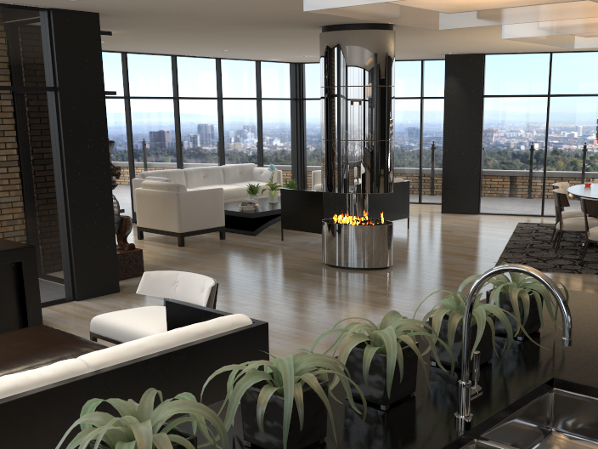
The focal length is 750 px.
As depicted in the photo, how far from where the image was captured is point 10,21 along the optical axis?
6.93 metres

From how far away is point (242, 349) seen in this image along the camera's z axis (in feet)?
12.5

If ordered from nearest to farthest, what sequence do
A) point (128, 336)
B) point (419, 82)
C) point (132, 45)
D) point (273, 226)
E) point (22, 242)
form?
point (128, 336) < point (22, 242) < point (132, 45) < point (273, 226) < point (419, 82)

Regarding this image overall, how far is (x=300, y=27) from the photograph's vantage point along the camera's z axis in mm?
8744

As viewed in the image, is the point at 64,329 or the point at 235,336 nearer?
the point at 235,336

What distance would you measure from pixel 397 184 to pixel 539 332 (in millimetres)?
8884

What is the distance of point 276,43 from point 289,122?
14.6 ft

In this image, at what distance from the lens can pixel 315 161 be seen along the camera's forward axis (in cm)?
1550

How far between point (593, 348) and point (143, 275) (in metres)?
3.84

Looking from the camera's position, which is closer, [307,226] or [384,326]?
[384,326]

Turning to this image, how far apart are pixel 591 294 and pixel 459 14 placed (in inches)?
62.0

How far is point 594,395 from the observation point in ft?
6.71

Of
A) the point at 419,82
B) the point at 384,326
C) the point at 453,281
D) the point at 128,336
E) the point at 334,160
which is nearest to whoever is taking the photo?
the point at 384,326

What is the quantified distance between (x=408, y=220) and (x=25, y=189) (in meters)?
6.21

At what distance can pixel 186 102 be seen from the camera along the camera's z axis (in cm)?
1340

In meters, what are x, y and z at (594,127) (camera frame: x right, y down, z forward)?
(4.90, -1.61, 12.34)

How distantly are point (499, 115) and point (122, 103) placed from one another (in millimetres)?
6281

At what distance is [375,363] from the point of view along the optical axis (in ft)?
6.31

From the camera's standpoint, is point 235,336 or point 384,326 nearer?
point 384,326

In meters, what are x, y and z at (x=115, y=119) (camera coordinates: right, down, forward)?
(-2.92, -1.67, 12.40)

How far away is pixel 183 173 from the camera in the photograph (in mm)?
13006

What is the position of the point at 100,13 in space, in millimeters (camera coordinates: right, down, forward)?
(-1884, -2003, 7471)

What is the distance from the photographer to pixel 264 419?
5.51ft
